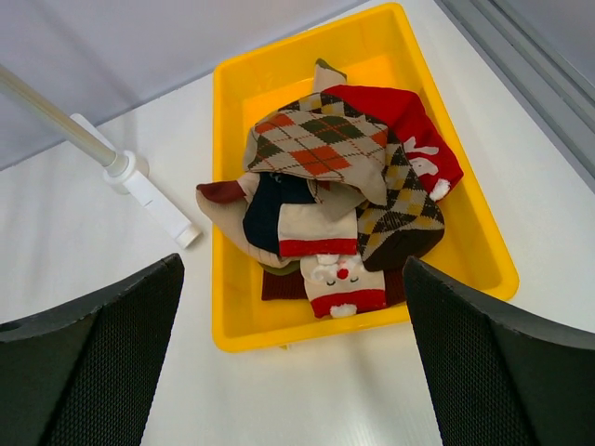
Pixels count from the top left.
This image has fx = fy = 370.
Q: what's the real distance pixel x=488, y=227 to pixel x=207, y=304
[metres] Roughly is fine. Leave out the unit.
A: 0.28
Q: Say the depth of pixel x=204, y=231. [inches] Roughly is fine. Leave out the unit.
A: 17
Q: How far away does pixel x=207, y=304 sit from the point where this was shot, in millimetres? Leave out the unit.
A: 394
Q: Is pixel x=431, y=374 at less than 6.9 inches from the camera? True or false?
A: true
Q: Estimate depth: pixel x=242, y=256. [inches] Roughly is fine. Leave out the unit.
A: 15
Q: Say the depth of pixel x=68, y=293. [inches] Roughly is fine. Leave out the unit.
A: 18
